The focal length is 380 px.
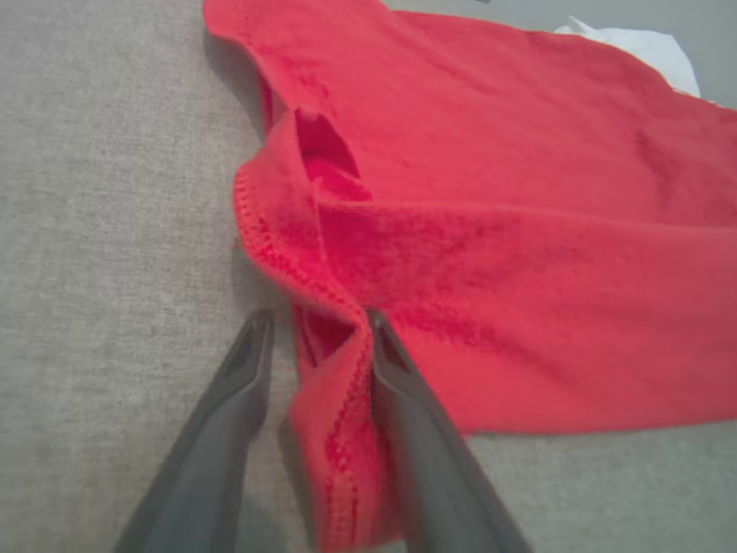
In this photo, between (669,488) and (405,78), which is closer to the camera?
(669,488)

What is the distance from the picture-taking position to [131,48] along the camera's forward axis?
5.31 inches

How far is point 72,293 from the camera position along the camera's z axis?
0.08 metres

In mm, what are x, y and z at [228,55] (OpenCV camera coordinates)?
(-58, -92, 151)

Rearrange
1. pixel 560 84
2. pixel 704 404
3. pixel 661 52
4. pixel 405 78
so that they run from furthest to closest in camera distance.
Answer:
1. pixel 661 52
2. pixel 560 84
3. pixel 405 78
4. pixel 704 404

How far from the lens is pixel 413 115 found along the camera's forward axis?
16.9cm

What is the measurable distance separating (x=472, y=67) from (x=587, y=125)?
0.07 m

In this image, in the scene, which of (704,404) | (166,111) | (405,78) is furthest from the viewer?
(405,78)

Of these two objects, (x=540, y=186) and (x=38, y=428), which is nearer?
(x=38, y=428)

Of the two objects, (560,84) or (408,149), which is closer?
(408,149)

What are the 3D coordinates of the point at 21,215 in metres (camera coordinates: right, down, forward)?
(-0.092, -0.017, 0.088)

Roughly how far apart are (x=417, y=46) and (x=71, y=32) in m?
0.15

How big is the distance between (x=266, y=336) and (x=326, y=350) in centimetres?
1.7

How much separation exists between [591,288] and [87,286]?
0.16 metres

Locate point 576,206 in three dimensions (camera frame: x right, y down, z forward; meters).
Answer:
(0.091, -0.031, 0.175)

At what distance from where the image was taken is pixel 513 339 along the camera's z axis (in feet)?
0.41

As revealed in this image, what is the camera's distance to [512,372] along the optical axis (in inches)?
4.81

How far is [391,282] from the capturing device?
4.40 inches

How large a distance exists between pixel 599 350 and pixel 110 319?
0.505 ft

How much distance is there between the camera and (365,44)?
18.0 cm

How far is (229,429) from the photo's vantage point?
6.7 centimetres

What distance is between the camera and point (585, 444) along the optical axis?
12.4cm
